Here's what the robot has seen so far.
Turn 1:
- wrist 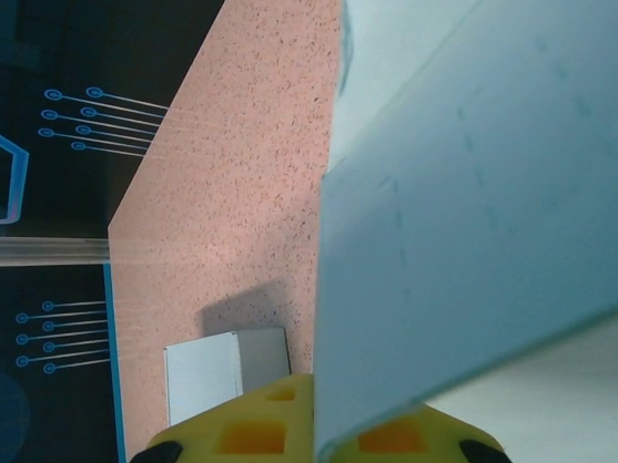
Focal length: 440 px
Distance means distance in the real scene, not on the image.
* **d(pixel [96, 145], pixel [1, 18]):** 205 millimetres.
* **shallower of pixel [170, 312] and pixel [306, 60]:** Pixel [306, 60].
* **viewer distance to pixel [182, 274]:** 488 millimetres.
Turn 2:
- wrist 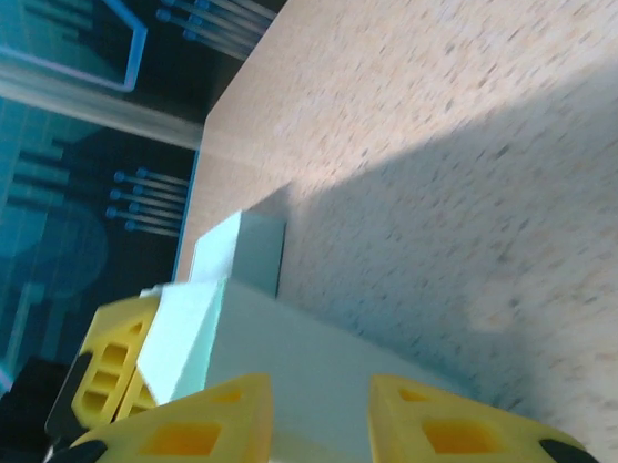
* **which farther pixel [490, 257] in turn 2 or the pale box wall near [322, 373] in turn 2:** Pixel [490, 257] in turn 2.
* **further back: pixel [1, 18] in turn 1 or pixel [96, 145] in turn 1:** Pixel [96, 145] in turn 1.
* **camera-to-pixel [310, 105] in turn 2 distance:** 372 millimetres.
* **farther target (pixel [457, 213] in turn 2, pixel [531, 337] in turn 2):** Pixel [457, 213] in turn 2.
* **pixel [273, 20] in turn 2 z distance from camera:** 548 millimetres.
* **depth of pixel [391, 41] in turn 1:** 240 millimetres.
